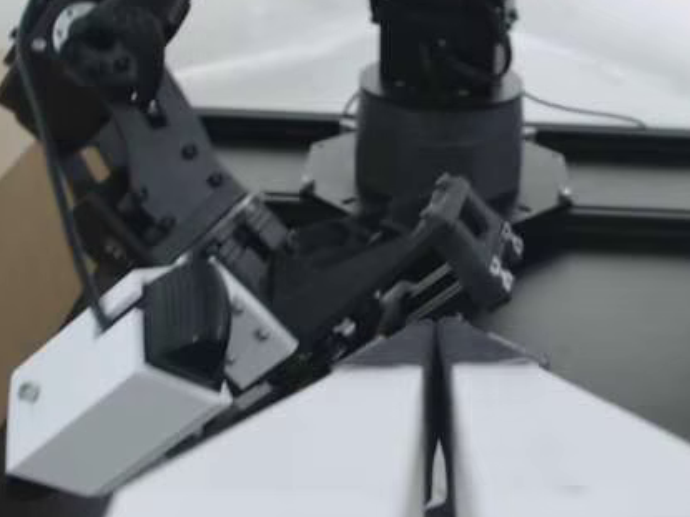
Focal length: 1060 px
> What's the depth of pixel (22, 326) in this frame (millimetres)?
600 millimetres
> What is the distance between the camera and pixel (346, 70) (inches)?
43.5 inches
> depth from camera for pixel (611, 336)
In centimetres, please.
64.7 centimetres
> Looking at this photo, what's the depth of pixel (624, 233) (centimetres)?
76.2 centimetres
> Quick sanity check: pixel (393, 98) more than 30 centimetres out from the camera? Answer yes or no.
yes
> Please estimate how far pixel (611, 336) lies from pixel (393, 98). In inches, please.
8.9 inches
